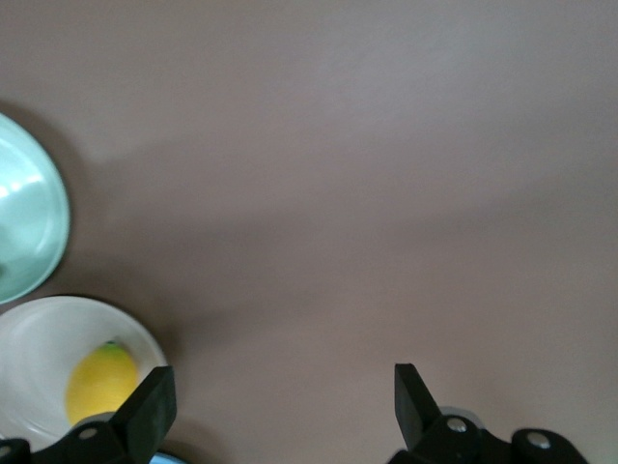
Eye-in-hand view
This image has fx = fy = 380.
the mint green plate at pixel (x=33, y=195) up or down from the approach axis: up
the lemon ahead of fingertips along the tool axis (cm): 17.4
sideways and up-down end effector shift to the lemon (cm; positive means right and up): [-18.2, -9.7]
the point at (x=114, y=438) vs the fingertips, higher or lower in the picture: lower
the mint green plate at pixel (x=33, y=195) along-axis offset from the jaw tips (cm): 18.1
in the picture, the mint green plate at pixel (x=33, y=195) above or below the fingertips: above
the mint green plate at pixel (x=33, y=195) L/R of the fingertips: left
